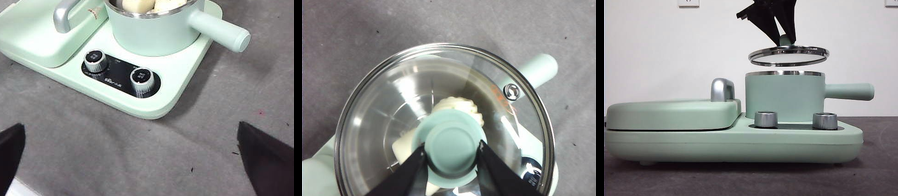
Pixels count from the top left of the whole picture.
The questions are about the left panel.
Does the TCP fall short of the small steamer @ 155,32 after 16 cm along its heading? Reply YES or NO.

YES

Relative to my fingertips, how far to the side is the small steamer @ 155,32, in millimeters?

right 34

